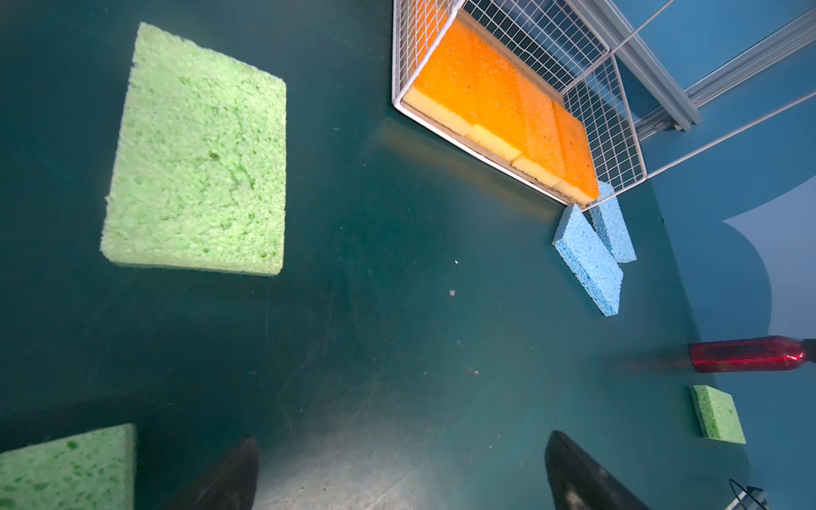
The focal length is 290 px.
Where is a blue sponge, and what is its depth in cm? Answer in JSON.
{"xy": [585, 253], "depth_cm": 34.0}
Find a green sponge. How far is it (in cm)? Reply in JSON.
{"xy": [196, 199], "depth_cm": 13.5}
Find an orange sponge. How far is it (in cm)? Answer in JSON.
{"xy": [579, 185], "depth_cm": 33.5}
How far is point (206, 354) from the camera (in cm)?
13.8
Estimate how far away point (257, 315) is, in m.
0.15
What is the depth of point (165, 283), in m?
0.14
